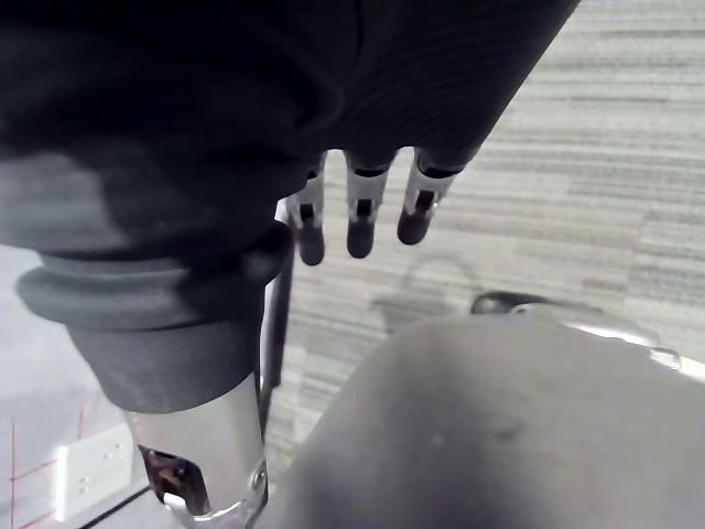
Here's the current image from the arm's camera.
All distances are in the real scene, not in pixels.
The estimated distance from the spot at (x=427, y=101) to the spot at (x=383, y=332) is twenty-two inches.
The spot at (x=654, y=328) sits eighteen inches from the camera.
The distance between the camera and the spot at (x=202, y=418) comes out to three inches.
